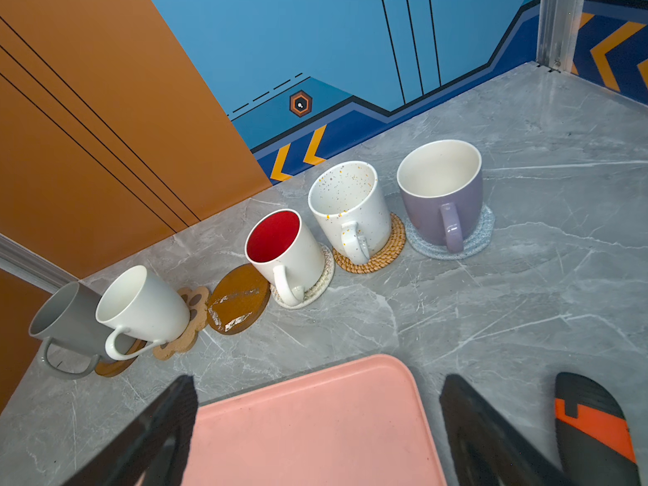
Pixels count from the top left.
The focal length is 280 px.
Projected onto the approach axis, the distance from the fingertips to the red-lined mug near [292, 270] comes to 225 millimeters.
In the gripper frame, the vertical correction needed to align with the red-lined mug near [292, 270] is 110 millimeters down.
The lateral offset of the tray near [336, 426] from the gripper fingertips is 16 millimeters to the right.
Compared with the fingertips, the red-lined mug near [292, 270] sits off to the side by 34 millimeters to the left.
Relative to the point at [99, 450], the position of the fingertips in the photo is higher.
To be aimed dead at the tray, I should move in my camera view down.
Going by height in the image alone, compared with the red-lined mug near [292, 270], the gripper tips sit lower.
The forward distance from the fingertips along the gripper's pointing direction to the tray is 101 millimeters.
